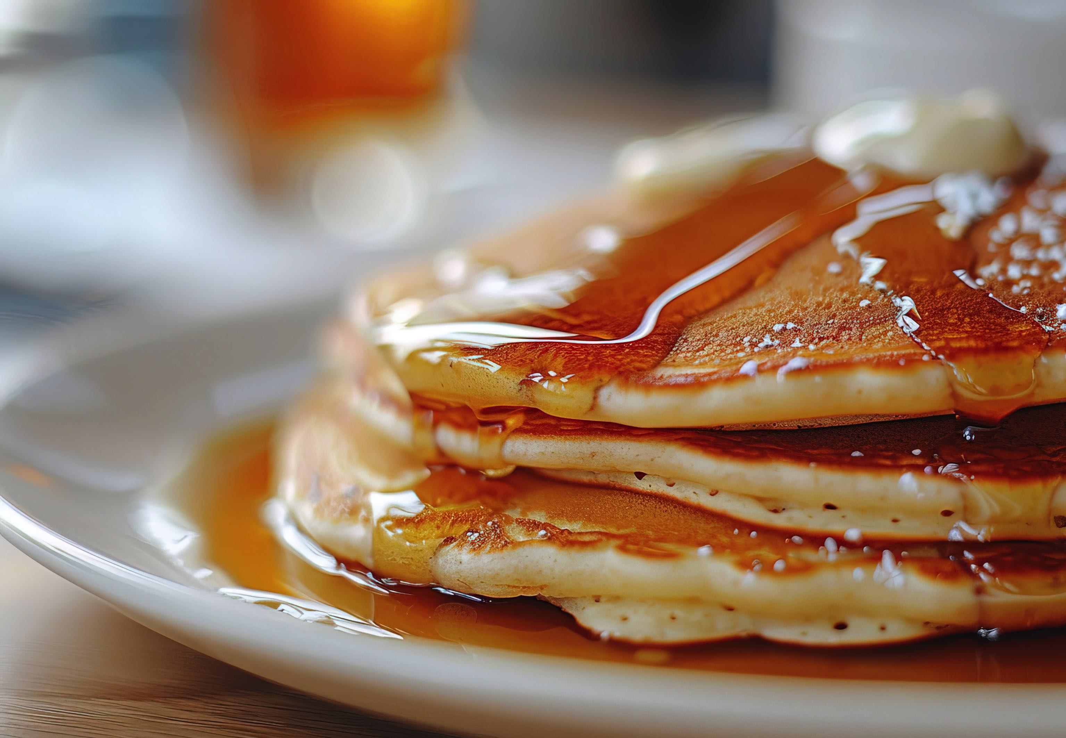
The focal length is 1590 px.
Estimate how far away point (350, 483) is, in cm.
20.1
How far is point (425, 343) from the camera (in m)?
0.189
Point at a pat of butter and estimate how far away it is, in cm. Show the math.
Pixel: (924, 137)
Endpoints: (813, 134), (1020, 137)
Size in the image = sqrt((1020 - 813)**2 + (137 - 134)**2) = 207 px
True size ~ 2.8 cm
Distance = focal length * true size / size in the image = 1590 * 2.8 / 207 = 21.5 cm
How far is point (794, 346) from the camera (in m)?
0.178
